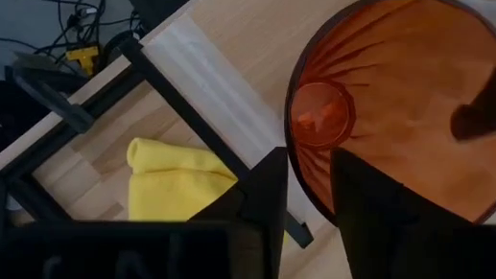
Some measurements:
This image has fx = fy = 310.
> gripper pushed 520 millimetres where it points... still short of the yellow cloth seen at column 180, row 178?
no
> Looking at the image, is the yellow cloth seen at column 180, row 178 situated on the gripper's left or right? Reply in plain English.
To bring the tool in line with the yellow cloth seen at column 180, row 178, nudge it left.
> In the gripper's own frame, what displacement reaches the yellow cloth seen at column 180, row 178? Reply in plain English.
The TCP reaches the yellow cloth seen at column 180, row 178 after a tool-frame translation of 135 millimetres to the left, 143 millimetres down and 219 millimetres forward.
